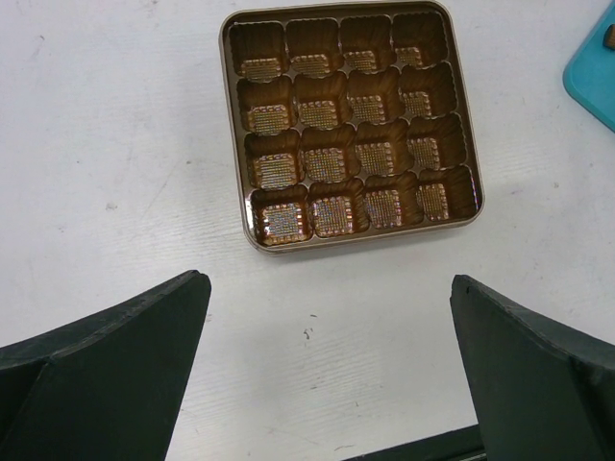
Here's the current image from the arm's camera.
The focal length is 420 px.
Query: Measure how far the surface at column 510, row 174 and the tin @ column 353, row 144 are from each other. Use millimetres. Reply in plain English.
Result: About 154 millimetres apart.
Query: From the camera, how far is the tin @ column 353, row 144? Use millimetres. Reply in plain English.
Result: It's about 346 millimetres away.
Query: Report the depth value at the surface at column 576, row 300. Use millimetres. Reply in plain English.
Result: Around 363 millimetres.
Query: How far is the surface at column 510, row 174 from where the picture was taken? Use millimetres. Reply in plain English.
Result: Close to 372 millimetres.
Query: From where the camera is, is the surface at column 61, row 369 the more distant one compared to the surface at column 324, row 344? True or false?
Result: False
